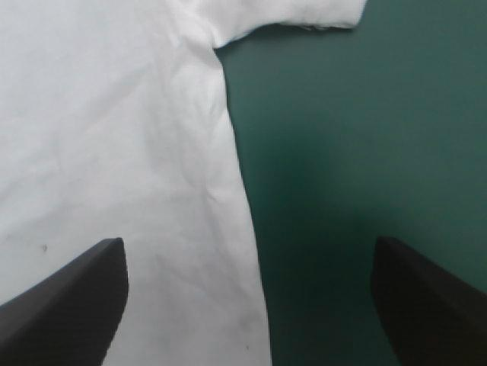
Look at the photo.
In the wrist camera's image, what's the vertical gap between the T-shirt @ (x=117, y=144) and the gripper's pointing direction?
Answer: up: 0.026 m
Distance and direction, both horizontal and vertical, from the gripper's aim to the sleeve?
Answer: left: 0.006 m; up: 0.074 m
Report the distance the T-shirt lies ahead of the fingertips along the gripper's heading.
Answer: about 0.045 m
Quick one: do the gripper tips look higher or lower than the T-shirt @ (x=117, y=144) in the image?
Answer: lower
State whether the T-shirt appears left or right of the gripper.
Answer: left
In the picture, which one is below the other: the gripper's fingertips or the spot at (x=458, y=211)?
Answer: the gripper's fingertips
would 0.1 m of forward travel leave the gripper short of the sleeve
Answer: no
